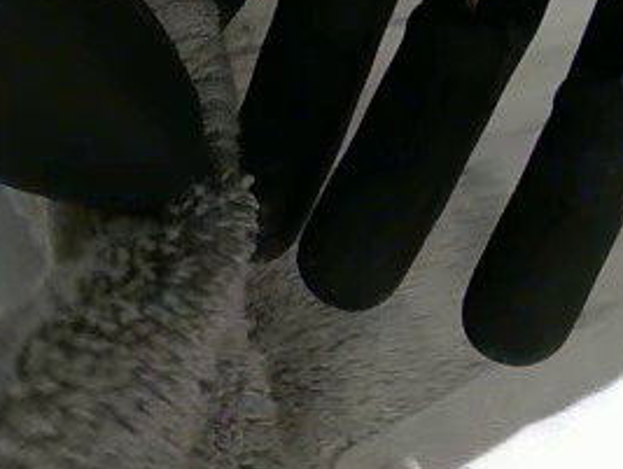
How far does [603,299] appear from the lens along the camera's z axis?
0.882 feet

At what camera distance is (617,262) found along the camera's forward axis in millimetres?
278

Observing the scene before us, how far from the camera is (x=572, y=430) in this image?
24.4 centimetres

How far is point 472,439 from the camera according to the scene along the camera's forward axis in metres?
0.217
